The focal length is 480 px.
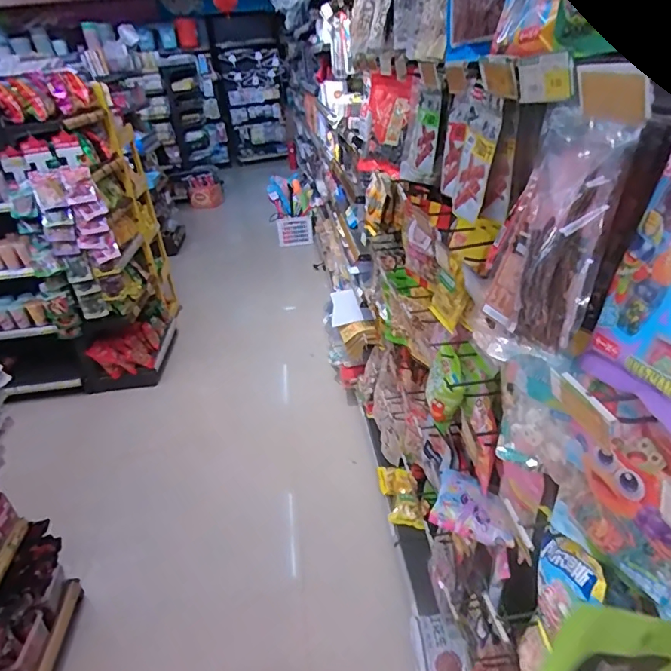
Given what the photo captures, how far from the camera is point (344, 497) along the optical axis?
7.262 ft

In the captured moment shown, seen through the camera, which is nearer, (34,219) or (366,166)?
(366,166)

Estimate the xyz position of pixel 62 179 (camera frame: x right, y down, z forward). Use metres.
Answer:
(-1.200, -0.684, 2.100)

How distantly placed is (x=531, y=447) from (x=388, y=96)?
40.95 inches

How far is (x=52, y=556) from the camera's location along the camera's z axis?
4.989 ft

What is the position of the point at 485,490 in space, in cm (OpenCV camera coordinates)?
(32.0, 33.1, 102.1)

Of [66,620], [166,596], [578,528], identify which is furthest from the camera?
[166,596]

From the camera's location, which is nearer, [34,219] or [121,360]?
[34,219]

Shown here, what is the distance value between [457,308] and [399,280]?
482 mm

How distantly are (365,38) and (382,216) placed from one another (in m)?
0.509

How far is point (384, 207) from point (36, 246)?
1696mm

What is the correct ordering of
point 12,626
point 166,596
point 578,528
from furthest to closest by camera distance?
1. point 166,596
2. point 12,626
3. point 578,528

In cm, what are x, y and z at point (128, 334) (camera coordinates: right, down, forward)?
(-117.6, -0.6, 271.6)

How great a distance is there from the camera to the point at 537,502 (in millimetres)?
810

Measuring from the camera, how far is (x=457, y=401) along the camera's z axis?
3.498ft

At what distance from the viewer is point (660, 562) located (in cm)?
51.9

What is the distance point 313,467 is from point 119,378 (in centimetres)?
121.5

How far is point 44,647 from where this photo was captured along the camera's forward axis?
1.410 m

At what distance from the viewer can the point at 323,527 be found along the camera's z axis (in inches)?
86.54

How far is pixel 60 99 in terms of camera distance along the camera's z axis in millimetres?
2191

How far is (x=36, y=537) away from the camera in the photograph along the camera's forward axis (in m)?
1.507

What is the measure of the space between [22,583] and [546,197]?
1750mm

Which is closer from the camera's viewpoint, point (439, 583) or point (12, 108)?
point (439, 583)
